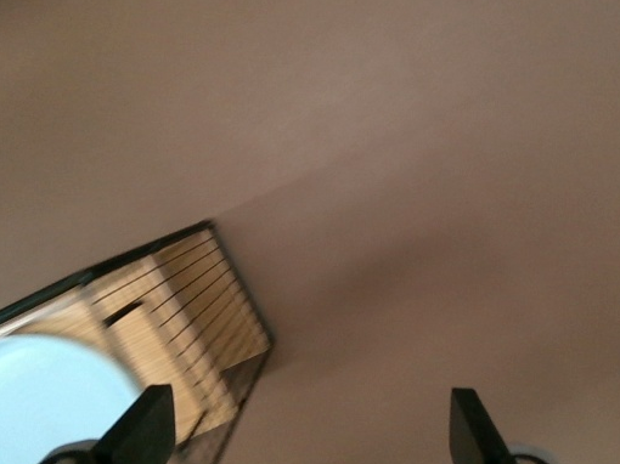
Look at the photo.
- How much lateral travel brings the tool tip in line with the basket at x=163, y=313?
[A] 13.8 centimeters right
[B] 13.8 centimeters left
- B
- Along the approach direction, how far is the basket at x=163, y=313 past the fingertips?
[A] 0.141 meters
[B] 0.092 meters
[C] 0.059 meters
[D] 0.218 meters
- D
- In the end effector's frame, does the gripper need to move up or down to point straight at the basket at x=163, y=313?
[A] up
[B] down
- B
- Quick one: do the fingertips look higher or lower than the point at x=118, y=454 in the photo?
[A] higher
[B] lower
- A
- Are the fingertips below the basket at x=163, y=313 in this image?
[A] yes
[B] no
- A
